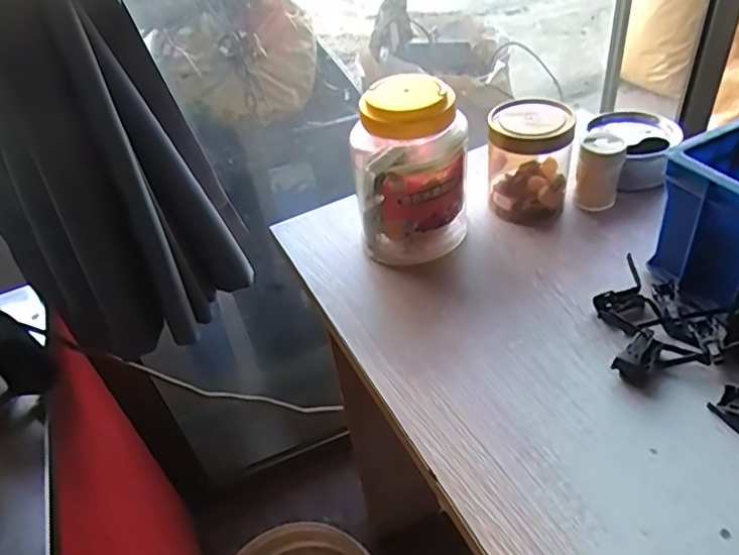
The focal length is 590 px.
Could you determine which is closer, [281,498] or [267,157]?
[267,157]

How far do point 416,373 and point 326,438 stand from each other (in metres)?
0.829

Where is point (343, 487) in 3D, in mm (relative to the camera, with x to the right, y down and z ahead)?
(-57, 455, 1269)

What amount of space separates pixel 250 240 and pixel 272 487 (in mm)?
605

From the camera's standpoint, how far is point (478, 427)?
1.487ft

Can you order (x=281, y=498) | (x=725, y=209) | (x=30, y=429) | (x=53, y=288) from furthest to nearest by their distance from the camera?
(x=281, y=498) > (x=53, y=288) > (x=30, y=429) > (x=725, y=209)

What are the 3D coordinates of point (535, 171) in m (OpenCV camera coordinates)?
(0.185, -0.118, 0.651)

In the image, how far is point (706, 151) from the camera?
491mm

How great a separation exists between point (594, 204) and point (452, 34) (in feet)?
2.636

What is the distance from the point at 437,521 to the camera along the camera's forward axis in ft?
3.629

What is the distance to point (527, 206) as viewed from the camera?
629 mm

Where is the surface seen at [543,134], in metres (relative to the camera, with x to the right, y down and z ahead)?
(0.175, -0.143, 0.587)

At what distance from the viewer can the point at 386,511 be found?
3.901 feet

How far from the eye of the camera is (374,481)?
1.233 metres

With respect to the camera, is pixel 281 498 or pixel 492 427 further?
pixel 281 498

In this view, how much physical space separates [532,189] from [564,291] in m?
0.133

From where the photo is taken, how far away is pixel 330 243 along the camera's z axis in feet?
2.132

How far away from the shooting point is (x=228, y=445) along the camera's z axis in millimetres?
1326

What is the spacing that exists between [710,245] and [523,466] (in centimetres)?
23.7

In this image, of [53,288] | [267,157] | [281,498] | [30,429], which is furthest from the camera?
[281,498]

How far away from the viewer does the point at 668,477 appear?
40.9 cm

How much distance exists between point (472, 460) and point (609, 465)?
0.318ft

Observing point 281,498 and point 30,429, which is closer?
point 30,429
